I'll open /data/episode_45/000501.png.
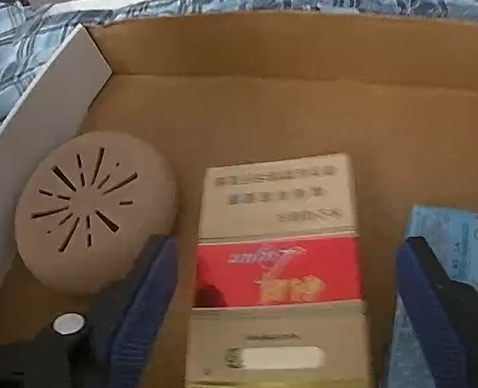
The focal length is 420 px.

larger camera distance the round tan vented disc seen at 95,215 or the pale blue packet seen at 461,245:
the round tan vented disc
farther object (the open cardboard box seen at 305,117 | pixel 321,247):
the open cardboard box seen at 305,117
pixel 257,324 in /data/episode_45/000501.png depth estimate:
125mm
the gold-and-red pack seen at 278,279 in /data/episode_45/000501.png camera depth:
132mm
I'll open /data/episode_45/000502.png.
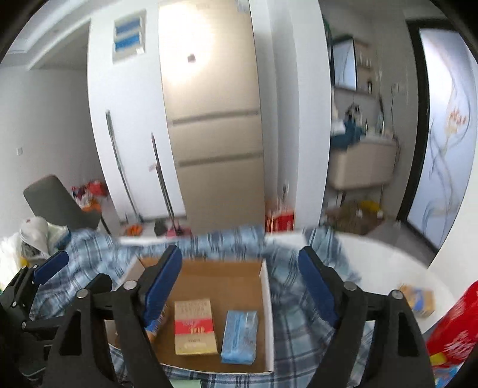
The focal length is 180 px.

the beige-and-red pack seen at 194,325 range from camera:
203mm
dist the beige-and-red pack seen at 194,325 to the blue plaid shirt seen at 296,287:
163mm
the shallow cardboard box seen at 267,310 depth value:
210mm
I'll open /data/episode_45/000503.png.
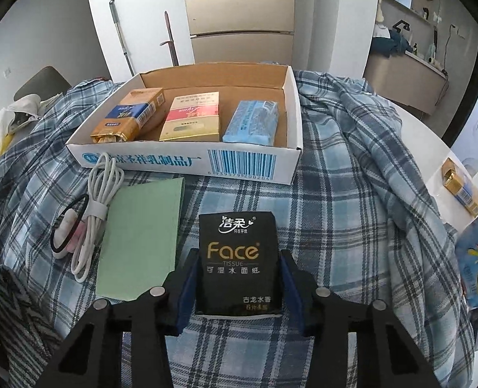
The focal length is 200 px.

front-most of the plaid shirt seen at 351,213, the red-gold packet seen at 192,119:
the plaid shirt
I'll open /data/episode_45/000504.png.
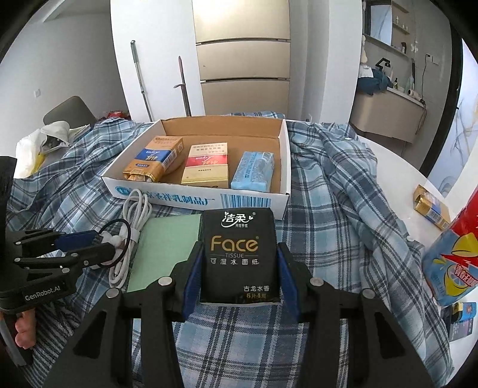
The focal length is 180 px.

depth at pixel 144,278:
144mm
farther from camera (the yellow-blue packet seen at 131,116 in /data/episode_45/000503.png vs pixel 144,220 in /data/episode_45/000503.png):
the yellow-blue packet seen at 131,116 in /data/episode_45/000503.png
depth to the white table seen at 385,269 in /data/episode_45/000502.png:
264mm
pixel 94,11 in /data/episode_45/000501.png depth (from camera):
294mm
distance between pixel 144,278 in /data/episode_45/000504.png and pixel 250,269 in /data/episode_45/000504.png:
109mm
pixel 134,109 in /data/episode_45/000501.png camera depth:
220mm
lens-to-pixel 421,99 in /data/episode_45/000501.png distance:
183mm
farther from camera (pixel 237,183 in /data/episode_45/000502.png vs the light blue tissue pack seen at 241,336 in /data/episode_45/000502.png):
pixel 237,183 in /data/episode_45/000502.png
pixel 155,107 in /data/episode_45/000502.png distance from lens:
1255mm
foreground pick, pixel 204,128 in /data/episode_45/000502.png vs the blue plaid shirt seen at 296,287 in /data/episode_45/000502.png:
the blue plaid shirt seen at 296,287 in /data/episode_45/000502.png
